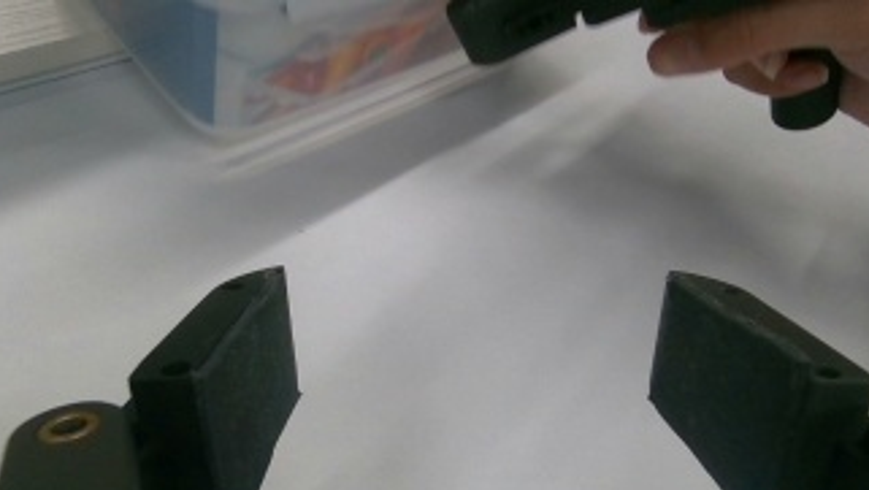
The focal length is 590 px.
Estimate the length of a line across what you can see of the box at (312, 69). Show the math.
True size ≈ 14.0 cm
Edges: (144, 69), (469, 69)
Apparent size = 469 − 144 = 325 px
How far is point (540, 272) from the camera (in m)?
0.222
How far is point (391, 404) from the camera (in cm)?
17.7
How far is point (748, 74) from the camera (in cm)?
21.9
